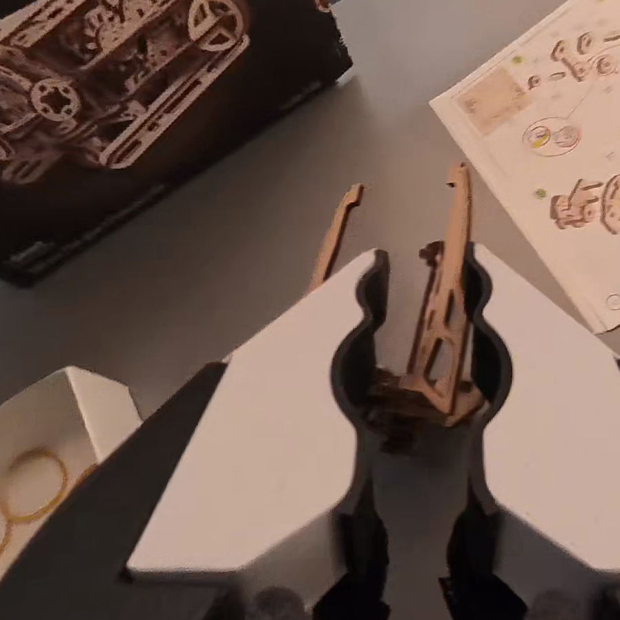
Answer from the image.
The camera is separated from the spot at pixel (150, 380) by 26.4 centimeters.
In this photo, of the spot at pixel (467, 235) and the spot at pixel (117, 611), the more distant one is the spot at pixel (467, 235).
In this image, the depth of the spot at pixel (210, 110) is roughly 27.3 centimeters.
The distance between the camera and the spot at pixel (47, 279) comes out to 31.3 centimeters.
